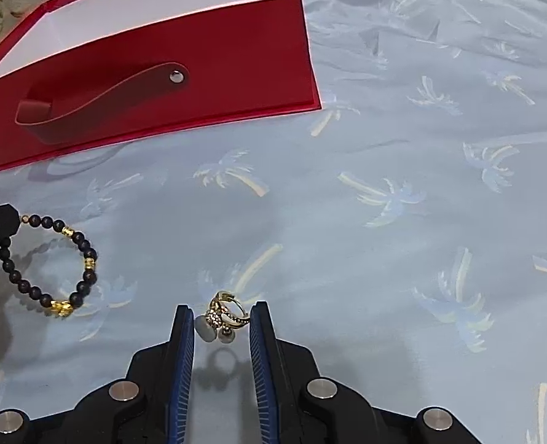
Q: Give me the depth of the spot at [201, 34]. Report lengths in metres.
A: 0.226
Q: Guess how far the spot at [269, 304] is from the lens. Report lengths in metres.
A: 0.175
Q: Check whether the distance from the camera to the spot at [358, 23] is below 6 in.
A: No.
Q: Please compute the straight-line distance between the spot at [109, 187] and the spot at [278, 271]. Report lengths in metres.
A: 0.144
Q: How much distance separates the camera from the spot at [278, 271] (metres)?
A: 0.187
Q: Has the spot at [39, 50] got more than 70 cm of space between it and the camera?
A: No.
